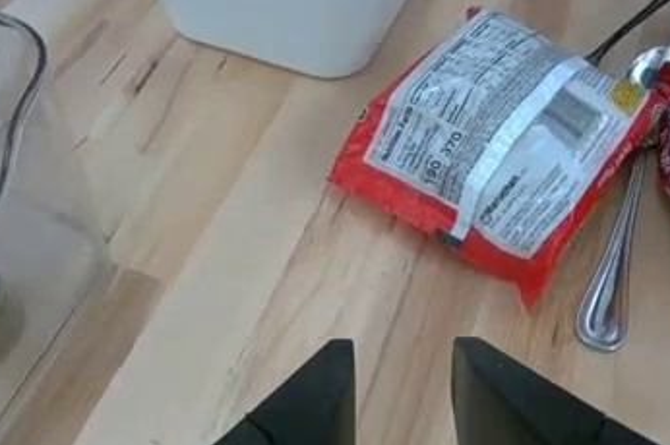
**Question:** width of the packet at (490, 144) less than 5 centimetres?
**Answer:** No

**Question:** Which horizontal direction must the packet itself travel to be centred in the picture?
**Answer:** Left

